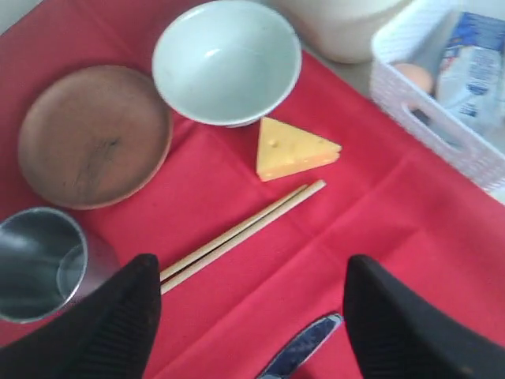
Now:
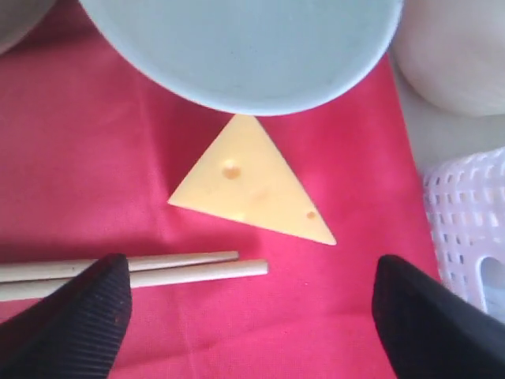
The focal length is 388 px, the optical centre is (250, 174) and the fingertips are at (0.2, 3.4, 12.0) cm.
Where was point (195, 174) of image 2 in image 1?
[259, 155]
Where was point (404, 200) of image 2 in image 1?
[364, 111]
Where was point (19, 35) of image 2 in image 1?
[167, 149]
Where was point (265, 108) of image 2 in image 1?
[268, 106]
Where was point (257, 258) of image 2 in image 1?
[316, 180]
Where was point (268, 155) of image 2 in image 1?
[285, 128]
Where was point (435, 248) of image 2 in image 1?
[395, 121]
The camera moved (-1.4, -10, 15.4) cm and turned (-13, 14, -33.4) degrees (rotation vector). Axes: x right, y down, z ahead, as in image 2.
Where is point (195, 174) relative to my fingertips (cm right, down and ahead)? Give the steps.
Match in image 1: (259, 155)
Lens distortion: small
With the camera's turn undone = (259, 155) rotated by (13, -14, 33.4) degrees = (202, 48)
Shift in y = 48 − 174 = -126 px
Pixels from centre = 48 − 174 = -126 px
Depth = (focal length × move down − pixels from centre × move ahead) ÷ shift = (388 × (-10) − (-126) × 15.4) ÷ (-126) = (-3880 − (-1940.4)) ÷ (-126) = -1939.6 ÷ (-126) = 15.4 cm
Right of the camera = (x − centre x) × depth ÷ focal length = (195 − 250) × 15.4 ÷ 388 = -2.2 cm
Down from the camera = (y − centre y) × depth ÷ focal length = (174 − 174) × 15.4 ÷ 388 = 0.0 cm
Offset = (right, down, depth) − fingertips = (-2.2, 0.0, 15.4) − (0.2, 3.4, 12.0) = (-2.4, -3.4, 3.4) cm
Between the fingers? no
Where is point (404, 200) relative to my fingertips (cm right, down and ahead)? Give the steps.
Match in image 1: (364, 111)
Lens distortion: small
With the camera's turn undone = (364, 111) rotated by (13, -14, 33.4) degrees = (314, 74)
Shift in y = 74 − 200 = -126 px
Pixels from centre = 74 − 174 = -100 px
Depth = (focal length × move down − pixels from centre × move ahead) ÷ shift = (388 × (-10) − (-100) × 15.4) ÷ (-126) = (-3880 − (-1540)) ÷ (-126) = -2340 ÷ (-126) = 18.6 cm
Right of the camera = (x − centre x) × depth ÷ focal length = (404 − 250) × 18.6 ÷ 388 = 7.4 cm
Down from the camera = (y − centre y) × depth ÷ focal length = (200 − 174) × 18.6 ÷ 388 = 1.2 cm
Offset = (right, down, depth) − fingertips = (7.4, 1.2, 18.6) − (0.2, 3.4, 12.0) = (7.2, -2.2, 6.6) cm
Between the fingers? no
